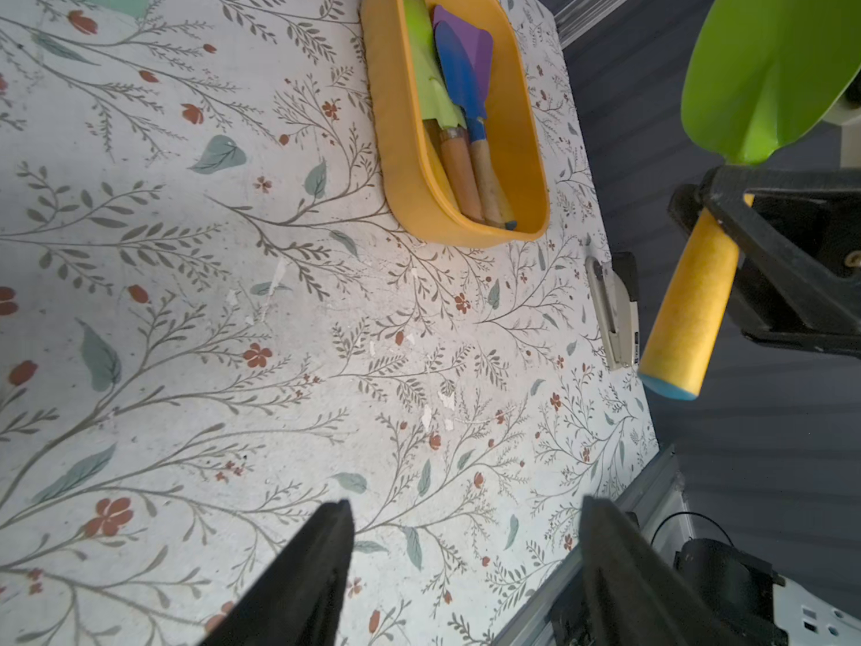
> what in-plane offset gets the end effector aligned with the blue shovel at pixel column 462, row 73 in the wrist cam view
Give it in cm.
right 0.2, up 10.1
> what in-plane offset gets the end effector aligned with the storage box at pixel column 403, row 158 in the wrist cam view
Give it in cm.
left 4.1, up 4.7
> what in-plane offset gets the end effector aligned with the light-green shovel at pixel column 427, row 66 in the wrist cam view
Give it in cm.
left 2.8, up 10.4
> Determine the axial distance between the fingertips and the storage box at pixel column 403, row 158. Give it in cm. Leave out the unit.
23.0
